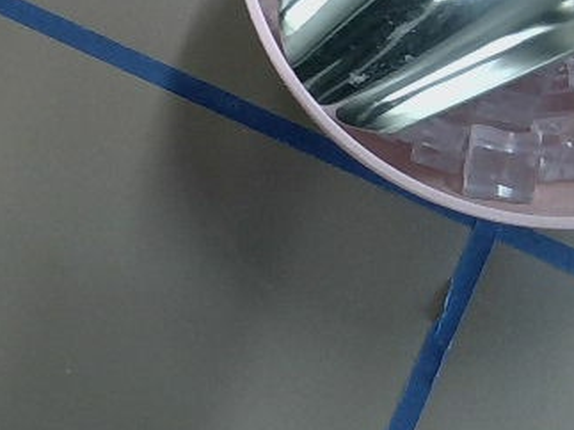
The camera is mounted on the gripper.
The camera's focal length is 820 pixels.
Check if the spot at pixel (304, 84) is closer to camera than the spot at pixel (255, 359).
Yes.

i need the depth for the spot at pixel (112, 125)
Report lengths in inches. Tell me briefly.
Its depth is about 13 in.

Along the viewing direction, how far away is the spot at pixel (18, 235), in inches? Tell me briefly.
About 13 in.

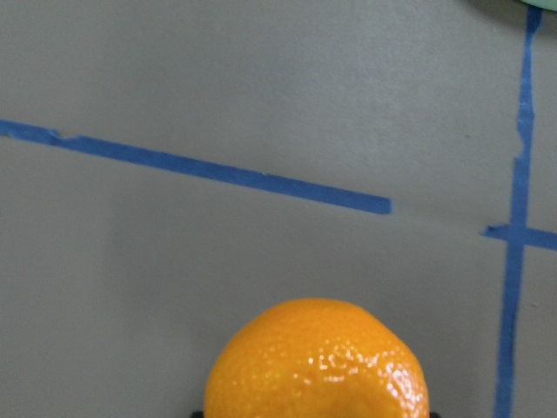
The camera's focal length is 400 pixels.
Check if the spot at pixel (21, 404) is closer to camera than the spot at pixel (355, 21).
Yes.

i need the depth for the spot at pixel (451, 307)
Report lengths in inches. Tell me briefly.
Its depth is about 9 in.

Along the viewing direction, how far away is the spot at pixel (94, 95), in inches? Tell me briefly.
About 10 in.

